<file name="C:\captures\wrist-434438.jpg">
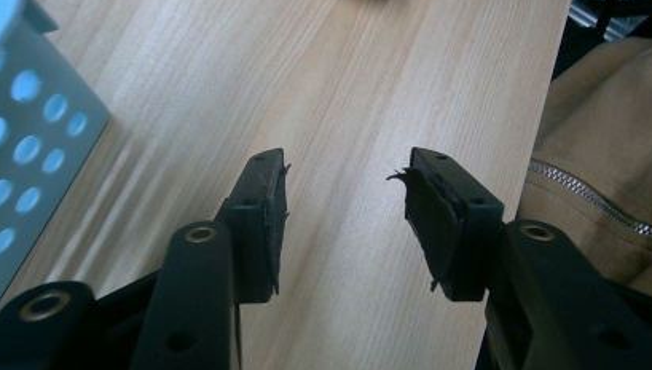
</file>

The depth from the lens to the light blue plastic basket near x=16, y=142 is 9.9 cm.
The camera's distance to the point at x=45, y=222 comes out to 13.1 cm.
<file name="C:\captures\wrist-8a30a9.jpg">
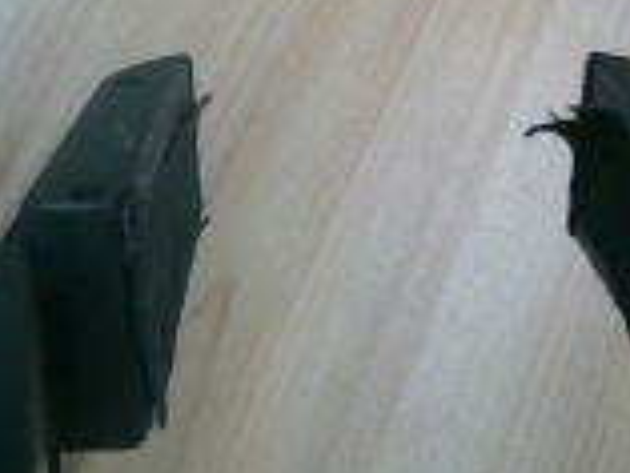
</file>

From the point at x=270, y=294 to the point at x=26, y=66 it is 7.0 cm.
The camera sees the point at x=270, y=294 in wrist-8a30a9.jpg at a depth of 18.3 cm.
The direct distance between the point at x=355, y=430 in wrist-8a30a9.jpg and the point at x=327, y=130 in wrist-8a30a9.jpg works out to 6.3 cm.
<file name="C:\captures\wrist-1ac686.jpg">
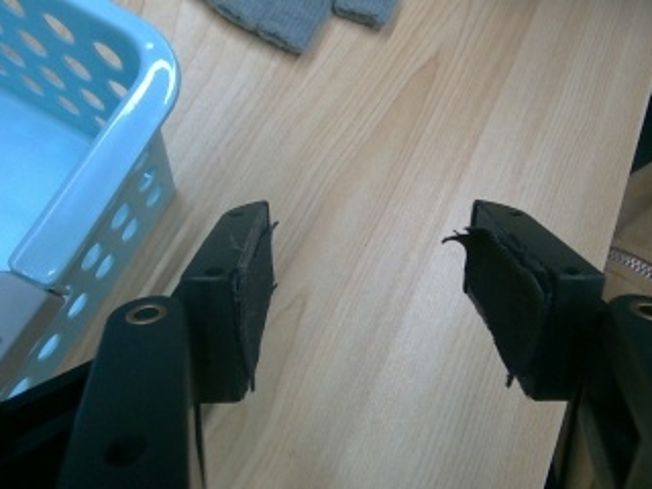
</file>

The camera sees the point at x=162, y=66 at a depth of 10.9 cm.
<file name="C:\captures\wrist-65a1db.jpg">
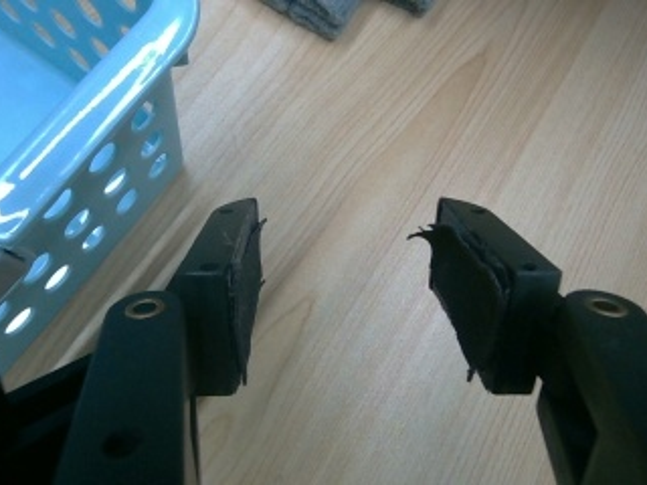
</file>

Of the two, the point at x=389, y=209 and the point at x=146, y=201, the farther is the point at x=389, y=209.
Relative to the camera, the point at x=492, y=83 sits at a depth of 20.4 cm.
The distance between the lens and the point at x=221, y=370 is 8.2 cm.
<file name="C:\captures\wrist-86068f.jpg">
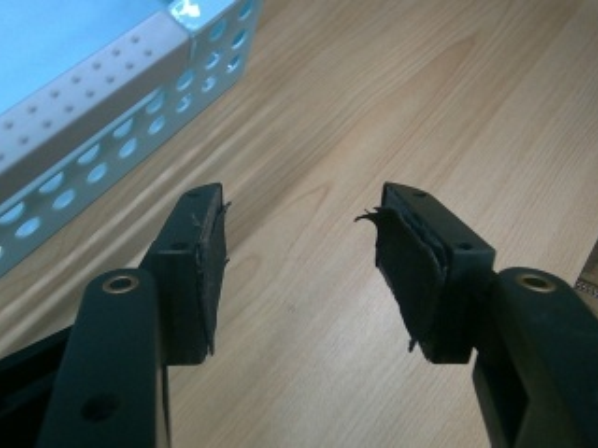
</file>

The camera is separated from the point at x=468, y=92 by 23.6 cm.
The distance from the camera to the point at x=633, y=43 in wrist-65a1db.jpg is 22.8 cm.
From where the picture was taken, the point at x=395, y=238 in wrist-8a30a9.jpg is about 19.0 cm away.
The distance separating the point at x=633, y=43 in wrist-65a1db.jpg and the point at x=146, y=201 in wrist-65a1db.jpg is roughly 25.1 cm.
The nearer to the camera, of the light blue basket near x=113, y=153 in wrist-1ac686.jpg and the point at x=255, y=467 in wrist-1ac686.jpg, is the light blue basket near x=113, y=153 in wrist-1ac686.jpg.
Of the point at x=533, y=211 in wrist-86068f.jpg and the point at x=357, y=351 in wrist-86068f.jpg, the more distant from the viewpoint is the point at x=533, y=211 in wrist-86068f.jpg.
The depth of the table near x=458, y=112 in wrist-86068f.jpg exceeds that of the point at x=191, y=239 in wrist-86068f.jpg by 14.8 cm.
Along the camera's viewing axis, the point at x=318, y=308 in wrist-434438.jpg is 15.0 cm out.
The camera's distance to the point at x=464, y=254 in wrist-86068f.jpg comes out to 7.8 cm.
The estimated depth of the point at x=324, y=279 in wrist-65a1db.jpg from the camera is 16.4 cm.
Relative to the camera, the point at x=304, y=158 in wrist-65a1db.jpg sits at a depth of 17.6 cm.
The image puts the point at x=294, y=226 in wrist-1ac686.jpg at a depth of 19.2 cm.
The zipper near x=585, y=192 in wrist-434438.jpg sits 19.7 cm from the camera.
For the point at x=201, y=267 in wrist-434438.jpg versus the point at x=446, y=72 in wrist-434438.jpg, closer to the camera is the point at x=201, y=267 in wrist-434438.jpg.
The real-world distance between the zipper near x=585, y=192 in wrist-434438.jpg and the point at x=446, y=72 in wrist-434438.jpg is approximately 10.6 cm.
